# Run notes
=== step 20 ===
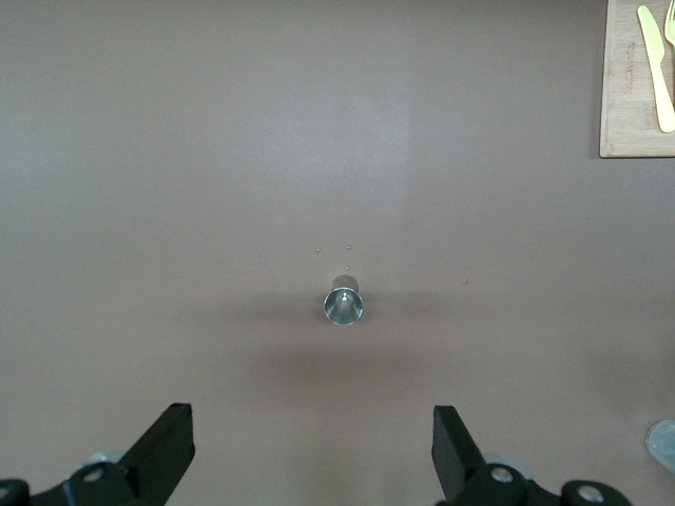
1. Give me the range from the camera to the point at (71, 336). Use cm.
~63.0 cm
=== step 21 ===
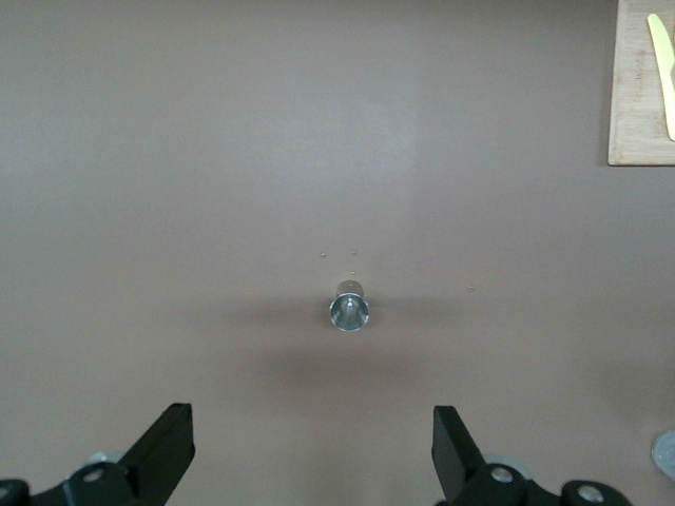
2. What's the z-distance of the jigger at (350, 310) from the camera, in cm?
~55.5 cm
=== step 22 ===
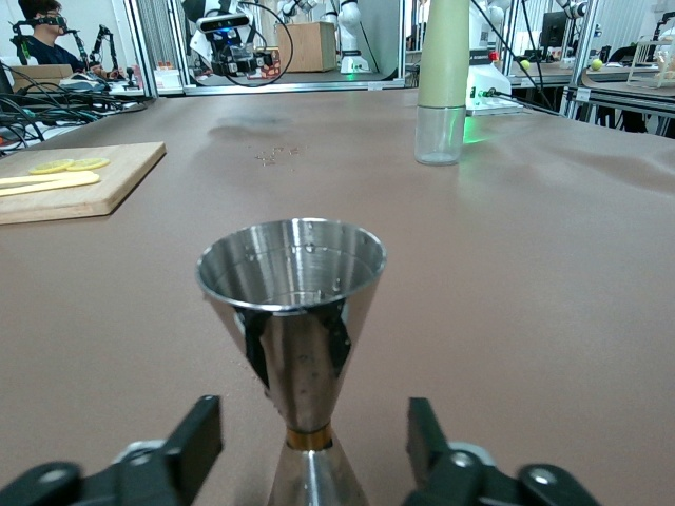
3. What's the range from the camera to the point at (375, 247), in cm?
~10.9 cm
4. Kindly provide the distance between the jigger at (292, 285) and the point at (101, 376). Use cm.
~17.3 cm
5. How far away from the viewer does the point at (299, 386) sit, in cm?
~10.5 cm
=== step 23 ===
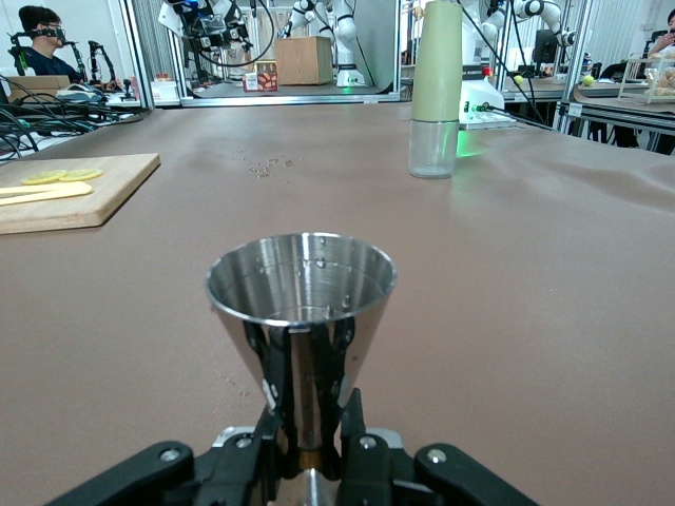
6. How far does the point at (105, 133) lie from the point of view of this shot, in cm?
~112.7 cm
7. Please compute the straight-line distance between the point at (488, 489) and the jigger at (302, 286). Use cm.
~7.1 cm
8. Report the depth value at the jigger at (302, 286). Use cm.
~12.2 cm
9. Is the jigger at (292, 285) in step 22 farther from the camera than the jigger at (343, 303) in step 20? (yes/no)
no
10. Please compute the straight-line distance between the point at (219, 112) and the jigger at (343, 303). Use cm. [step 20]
~32.4 cm
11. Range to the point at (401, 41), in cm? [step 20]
~56.9 cm
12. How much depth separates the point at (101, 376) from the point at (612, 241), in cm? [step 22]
~13.7 cm
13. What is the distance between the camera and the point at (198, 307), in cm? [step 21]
~61.7 cm
